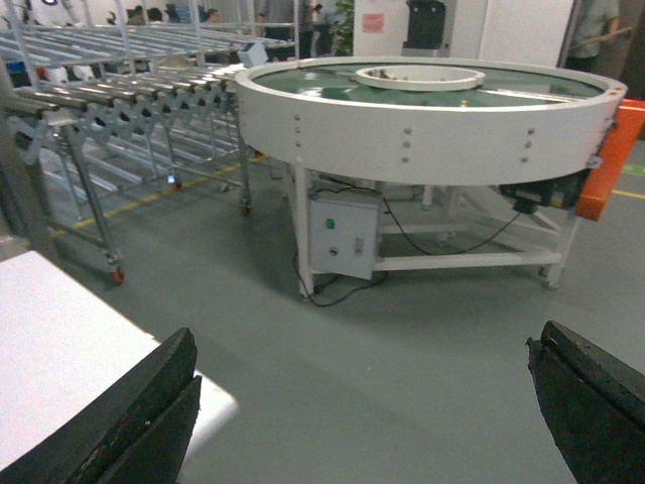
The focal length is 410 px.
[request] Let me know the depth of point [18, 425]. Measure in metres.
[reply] 0.36 meters
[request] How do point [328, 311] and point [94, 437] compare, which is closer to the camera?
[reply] point [94, 437]
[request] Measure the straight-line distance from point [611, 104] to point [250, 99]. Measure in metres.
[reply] 1.26 meters
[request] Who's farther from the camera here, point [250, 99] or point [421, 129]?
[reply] point [250, 99]
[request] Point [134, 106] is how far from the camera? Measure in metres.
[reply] 1.71 meters
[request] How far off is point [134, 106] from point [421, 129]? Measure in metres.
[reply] 1.23 meters
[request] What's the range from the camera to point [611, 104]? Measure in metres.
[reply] 1.38 meters
